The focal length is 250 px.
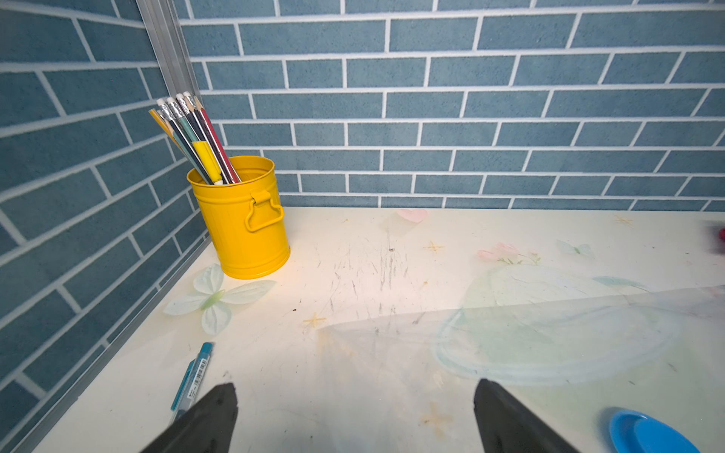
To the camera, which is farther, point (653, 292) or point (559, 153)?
point (559, 153)

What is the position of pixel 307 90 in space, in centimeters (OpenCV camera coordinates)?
(-8.3, -22.1, 42.1)

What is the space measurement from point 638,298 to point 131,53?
0.686 metres

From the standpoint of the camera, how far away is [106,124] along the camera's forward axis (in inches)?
11.98

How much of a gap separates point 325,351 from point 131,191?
323 mm

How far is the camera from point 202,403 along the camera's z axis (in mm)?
103

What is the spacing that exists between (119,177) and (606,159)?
75.2 cm

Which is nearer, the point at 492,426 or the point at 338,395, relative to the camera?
the point at 492,426

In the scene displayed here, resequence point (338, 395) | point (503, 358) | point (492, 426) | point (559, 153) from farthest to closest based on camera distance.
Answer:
1. point (559, 153)
2. point (503, 358)
3. point (338, 395)
4. point (492, 426)

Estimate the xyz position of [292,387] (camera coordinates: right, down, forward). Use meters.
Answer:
(-0.057, 0.128, 0.223)

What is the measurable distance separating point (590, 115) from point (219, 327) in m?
0.616

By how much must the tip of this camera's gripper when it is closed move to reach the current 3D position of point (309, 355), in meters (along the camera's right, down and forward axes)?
(-0.048, 0.061, 0.152)

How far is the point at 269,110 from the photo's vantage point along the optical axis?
0.441 metres

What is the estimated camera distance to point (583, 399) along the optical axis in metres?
0.211

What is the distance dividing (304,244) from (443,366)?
0.249 meters

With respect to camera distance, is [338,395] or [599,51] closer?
[338,395]

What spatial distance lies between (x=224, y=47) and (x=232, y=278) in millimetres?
338

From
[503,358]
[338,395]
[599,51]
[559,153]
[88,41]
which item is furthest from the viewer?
[559,153]

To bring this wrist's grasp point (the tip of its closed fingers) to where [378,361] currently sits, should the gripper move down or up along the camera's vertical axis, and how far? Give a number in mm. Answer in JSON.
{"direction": "down", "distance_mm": 65}

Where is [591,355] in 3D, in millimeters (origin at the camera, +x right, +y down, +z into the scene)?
(224, 110, 241)

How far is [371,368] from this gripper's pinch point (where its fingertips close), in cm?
15.6

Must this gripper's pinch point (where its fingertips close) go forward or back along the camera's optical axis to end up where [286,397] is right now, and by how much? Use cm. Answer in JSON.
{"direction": "forward", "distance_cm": 12.1}

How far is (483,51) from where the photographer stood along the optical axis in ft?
1.247

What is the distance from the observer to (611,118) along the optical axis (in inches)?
16.33

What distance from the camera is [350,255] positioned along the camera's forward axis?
1.216 ft

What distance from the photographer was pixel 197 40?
39.4 centimetres

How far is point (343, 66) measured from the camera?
0.400 meters
